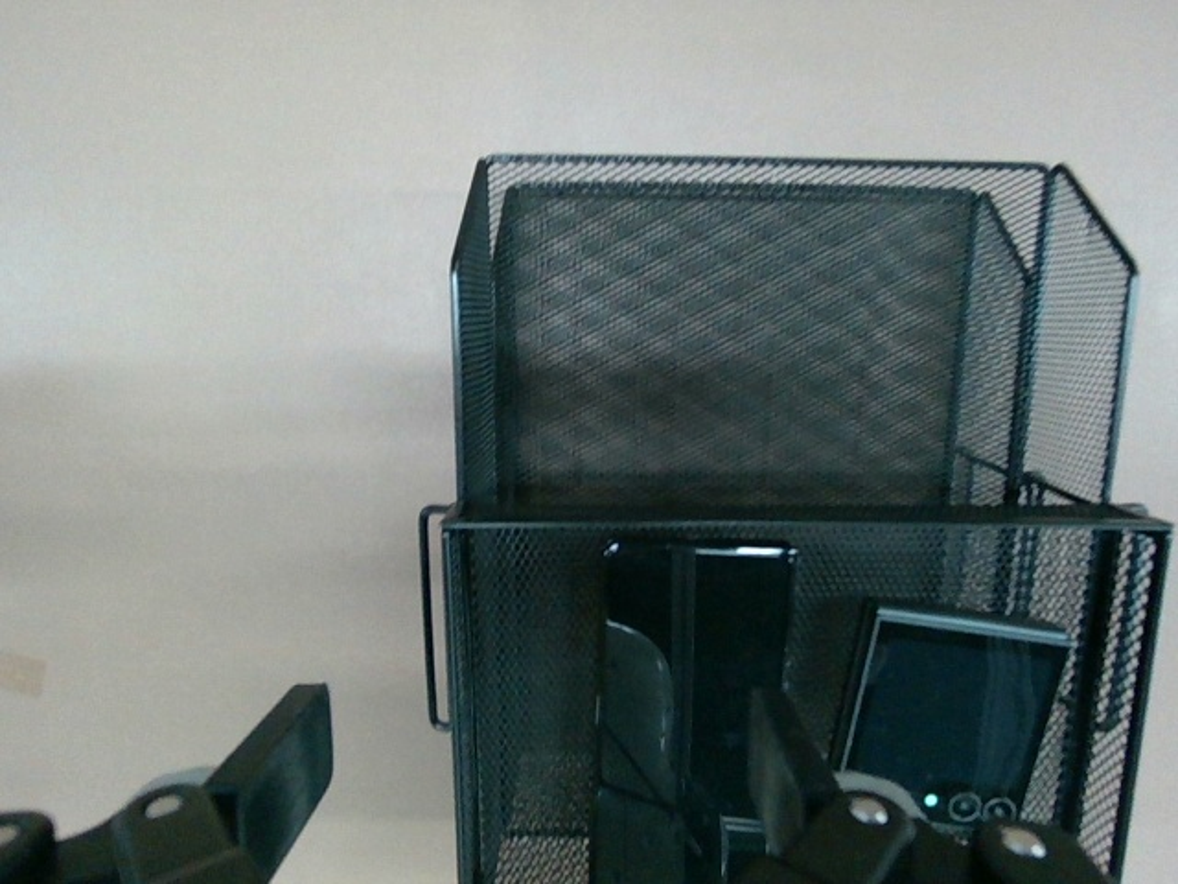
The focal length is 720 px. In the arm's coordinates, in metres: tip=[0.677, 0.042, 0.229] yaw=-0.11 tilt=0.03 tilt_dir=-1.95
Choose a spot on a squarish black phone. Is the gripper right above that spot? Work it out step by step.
Squarish black phone: pixel (948, 708)
Going straight down, the gripper lands at: (563, 567)
Error right in the image ≈ 0.142 m
Error up in the image ≈ -0.053 m
Image right, in the arm's axes = (cos(yaw), sin(yaw)) = (cos(-0.11), sin(-0.11)) = (0.994, -0.110)
Image up, in the arm's axes = (-sin(yaw), cos(yaw)) = (0.110, 0.994)
Move = error right × image right + error up × image up = 0.142 × (0.994, -0.110) + (-0.053) × (0.110, 0.994) = (0.135, -0.068) m
New position = tip + move = (0.677, 0.042) + (0.135, -0.068) = (0.812, -0.026) m
Distance to move = √(0.135² + (-0.068)²) = 0.151 m
Lined up (within 0.02 m)? 0.151 ≥ 0.02, so no
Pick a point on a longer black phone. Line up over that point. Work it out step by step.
Longer black phone: pixel (709, 684)
Going straight down, the gripper lands at: (563, 567)
Error right in the image ≈ 0.053 m
Error up in the image ≈ -0.043 m
Image right, in the arm's axes = (cos(yaw), sin(yaw)) = (cos(-0.11), sin(-0.11)) = (0.994, -0.110)
Image up, in the arm's axes = (-sin(yaw), cos(yaw)) = (0.110, 0.994)
Move = error right × image right + error up × image up = 0.053 × (0.994, -0.110) + (-0.043) × (0.110, 0.994) = (0.048, -0.049) m
New position = tip + move = (0.677, 0.042) + (0.048, -0.049) = (0.725, -0.007) m
Distance to move = √(0.048² + (-0.049)²) = 0.069 m
Lined up before moving (within 0.02 m)? 0.069 ≥ 0.02, so no
